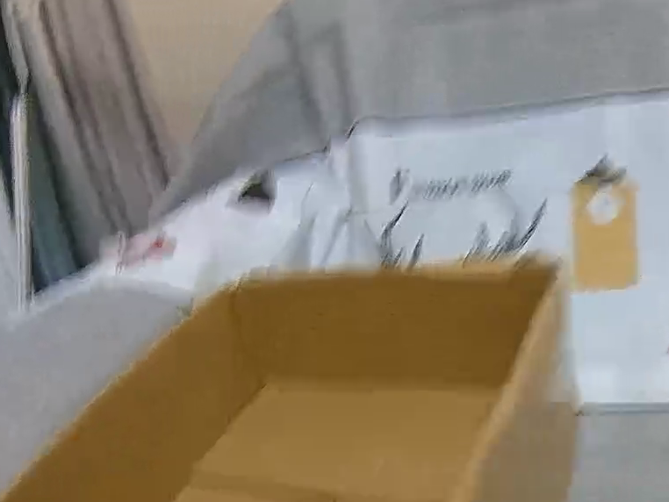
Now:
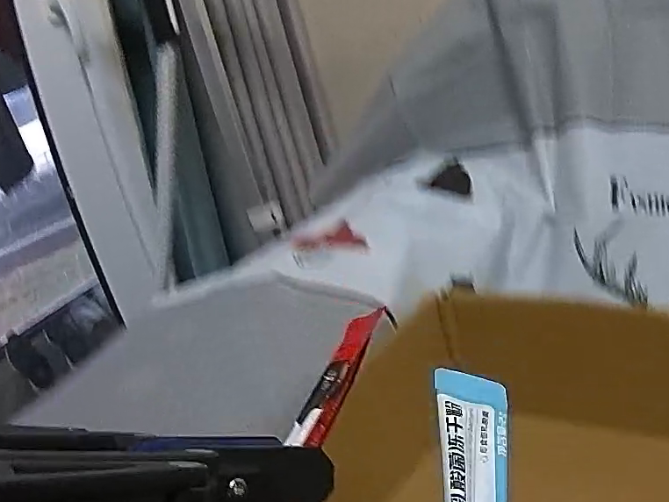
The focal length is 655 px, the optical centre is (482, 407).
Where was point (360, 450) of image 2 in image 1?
[164, 416]
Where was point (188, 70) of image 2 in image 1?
[39, 118]
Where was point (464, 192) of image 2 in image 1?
[268, 198]
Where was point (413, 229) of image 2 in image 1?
[216, 232]
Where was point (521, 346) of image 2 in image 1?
[303, 318]
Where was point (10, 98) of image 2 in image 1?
out of view
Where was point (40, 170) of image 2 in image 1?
out of view
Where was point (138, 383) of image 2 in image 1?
out of view
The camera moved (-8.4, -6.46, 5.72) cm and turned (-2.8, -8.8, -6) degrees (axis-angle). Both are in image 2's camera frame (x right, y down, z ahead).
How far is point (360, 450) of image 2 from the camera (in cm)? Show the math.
Match in image 1: (164, 416)
Lens distortion: too large to triangulate
Depth: about 41.7 cm
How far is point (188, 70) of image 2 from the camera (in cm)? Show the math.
Match in image 1: (39, 118)
Lens distortion: too large to triangulate
Depth: about 70.6 cm
